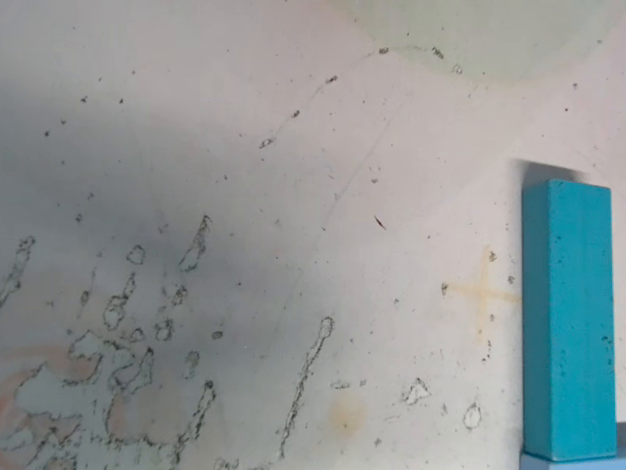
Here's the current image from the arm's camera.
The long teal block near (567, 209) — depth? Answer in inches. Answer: approx. 7.0 inches
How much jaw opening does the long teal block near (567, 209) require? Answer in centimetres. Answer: approx. 3.1 centimetres
